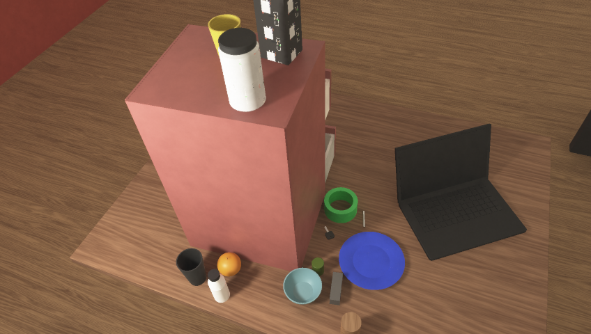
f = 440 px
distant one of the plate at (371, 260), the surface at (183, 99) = The plate at (371, 260)
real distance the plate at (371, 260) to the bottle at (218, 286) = 0.4 metres
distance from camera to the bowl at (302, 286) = 1.2 metres
